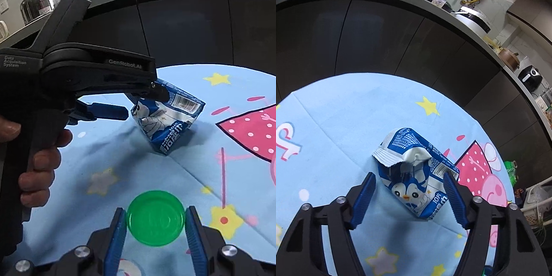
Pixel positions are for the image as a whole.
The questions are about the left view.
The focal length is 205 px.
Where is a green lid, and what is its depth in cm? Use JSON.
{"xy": [155, 222], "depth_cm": 12.4}
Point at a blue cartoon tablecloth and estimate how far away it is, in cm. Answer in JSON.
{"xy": [239, 146], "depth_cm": 21.4}
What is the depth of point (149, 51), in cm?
72.0
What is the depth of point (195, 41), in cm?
68.4
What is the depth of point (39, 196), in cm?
12.7
